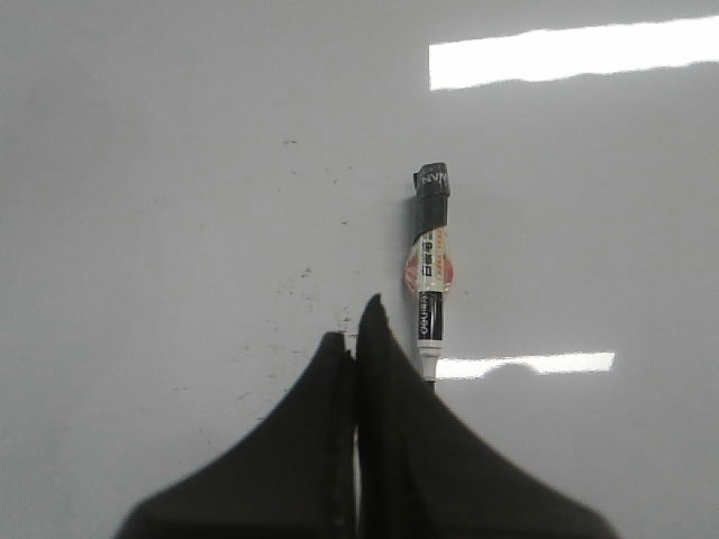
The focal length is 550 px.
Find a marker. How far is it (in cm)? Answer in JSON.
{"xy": [433, 268], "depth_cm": 32.6}
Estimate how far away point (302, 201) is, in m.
0.367
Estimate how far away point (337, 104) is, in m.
0.383
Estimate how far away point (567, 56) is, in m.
0.381
